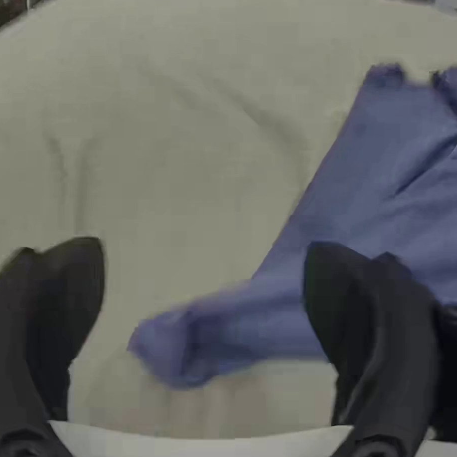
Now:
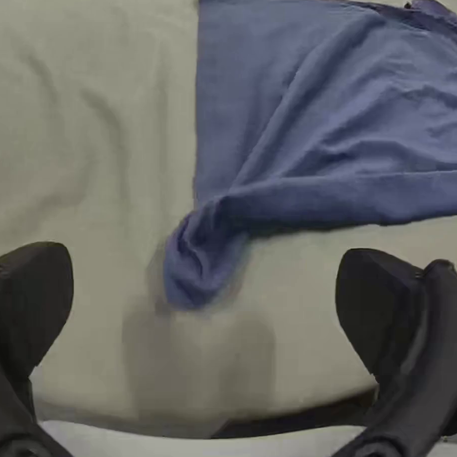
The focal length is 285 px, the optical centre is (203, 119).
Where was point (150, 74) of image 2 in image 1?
[178, 186]
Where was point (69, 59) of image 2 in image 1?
[94, 146]
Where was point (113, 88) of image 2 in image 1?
[136, 202]
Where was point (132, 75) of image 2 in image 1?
[157, 184]
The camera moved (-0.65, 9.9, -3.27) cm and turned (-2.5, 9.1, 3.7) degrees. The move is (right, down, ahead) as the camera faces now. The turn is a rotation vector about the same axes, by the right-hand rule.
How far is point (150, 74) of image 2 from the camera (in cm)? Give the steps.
In image 1: (178, 186)
Lens distortion: small
Corrected for the turn = (178, 186) rotated by (2.5, -9.1, -3.7) degrees = (136, 178)
Shift in y = 178 − 74 = 104 px
Pixels from centre = 178 − 119 = 59 px
Depth = (focal length × move down − pixels from centre × move ahead) ÷ shift = (285 × 9.9 − 59 × (-3.27)) ÷ 104 = (2821.5 − (-192.93)) ÷ 104 = 3014.43 ÷ 104 = 29.0 cm
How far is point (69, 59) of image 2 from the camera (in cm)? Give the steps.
In image 1: (94, 146)
Lens distortion: too large to triangulate
Depth by eye ≈ 31.5 cm
